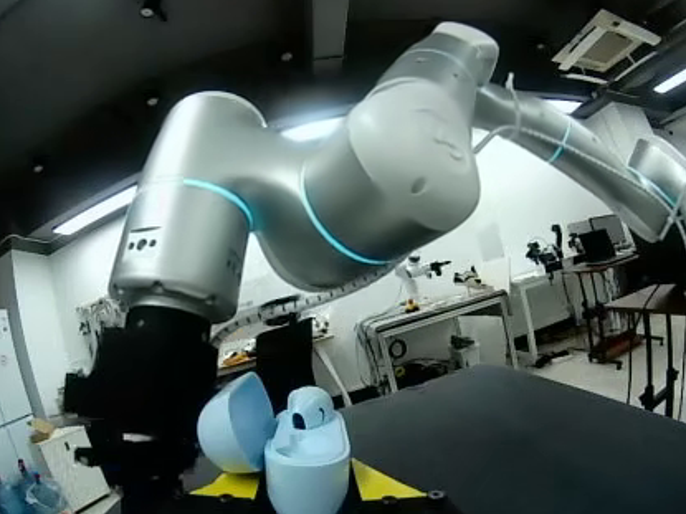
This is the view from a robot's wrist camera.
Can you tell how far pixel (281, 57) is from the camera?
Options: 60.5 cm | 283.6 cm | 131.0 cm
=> 283.6 cm
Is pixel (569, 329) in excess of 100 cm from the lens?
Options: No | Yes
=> Yes
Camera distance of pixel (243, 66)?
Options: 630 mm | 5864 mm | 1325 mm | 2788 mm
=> 2788 mm
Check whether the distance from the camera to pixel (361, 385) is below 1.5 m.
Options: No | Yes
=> No
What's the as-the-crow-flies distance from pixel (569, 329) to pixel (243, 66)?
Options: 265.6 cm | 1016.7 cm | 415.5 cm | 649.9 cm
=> 415.5 cm
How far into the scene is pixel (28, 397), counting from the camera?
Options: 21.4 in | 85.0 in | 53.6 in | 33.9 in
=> 85.0 in
